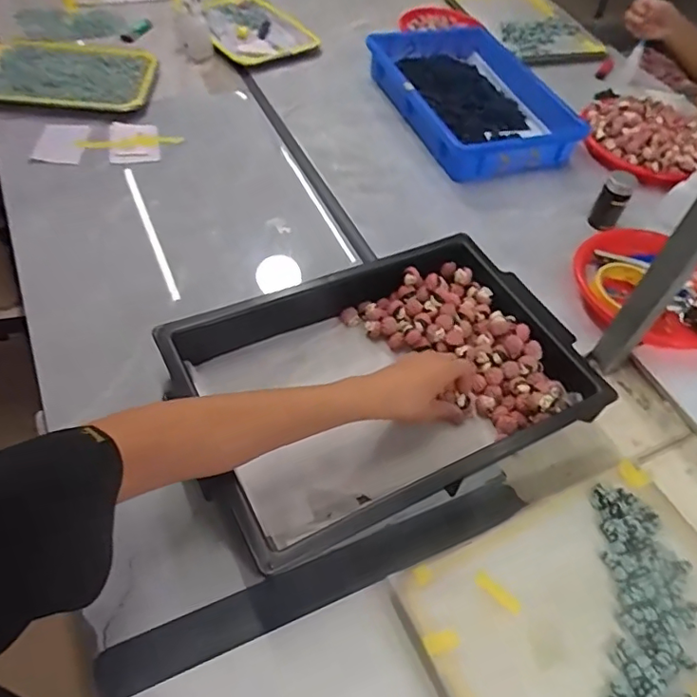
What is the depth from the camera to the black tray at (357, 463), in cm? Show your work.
Opposite edges: (202, 489), (563, 324)
Physical size across the view ≈ 41.3 cm
Size in the image = √((563 - 202)² + (489 - 324)²) = 397 px
Focal length ≈ 550 px
Depth = focal length × physical size / size in the image = 550 × 41.3 / 397 = 57.2 cm
